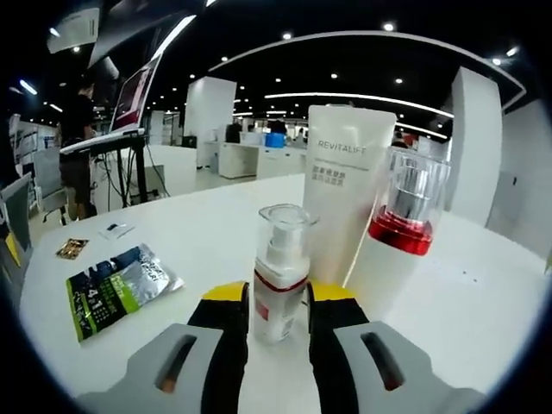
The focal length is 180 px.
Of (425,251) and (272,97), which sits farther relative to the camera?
(272,97)

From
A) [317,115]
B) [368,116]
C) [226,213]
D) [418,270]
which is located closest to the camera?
[368,116]

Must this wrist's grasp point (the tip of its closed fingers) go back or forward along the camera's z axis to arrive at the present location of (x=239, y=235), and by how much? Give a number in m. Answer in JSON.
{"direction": "forward", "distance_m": 0.171}

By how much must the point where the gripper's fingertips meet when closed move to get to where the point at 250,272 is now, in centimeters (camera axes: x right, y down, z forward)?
(-4.5, 3.1, 8.7)

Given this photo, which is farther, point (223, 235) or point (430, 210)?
point (223, 235)

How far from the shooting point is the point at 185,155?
5.677 feet

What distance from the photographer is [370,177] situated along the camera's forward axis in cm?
9.4

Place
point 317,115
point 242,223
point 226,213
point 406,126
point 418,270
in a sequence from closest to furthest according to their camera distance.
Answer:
point 317,115, point 418,270, point 242,223, point 226,213, point 406,126

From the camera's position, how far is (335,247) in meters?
0.11

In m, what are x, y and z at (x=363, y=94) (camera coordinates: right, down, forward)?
(2.299, -2.924, 3.844)

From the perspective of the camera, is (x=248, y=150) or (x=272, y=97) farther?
(x=272, y=97)

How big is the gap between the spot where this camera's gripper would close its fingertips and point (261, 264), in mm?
38

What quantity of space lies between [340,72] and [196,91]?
350.1 cm

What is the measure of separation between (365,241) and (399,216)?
0.078ft

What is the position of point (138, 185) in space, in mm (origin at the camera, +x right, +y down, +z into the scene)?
(-543, -70, 560)

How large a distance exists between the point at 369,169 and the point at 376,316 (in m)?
0.09

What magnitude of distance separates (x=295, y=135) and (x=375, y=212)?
5.41 meters

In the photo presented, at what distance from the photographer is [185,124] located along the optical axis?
4064 mm

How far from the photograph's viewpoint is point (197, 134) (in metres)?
3.90

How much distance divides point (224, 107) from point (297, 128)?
7.137ft

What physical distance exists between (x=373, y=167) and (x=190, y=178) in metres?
2.05

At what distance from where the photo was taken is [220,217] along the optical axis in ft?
1.16

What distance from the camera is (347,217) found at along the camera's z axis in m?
0.10

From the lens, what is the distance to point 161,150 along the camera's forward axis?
156.6 centimetres

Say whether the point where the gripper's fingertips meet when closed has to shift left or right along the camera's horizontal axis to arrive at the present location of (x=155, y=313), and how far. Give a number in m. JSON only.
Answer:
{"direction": "left", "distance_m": 0.133}

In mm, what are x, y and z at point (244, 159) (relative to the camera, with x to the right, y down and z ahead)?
(-687, -932, 3691)

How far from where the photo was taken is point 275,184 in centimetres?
64.9
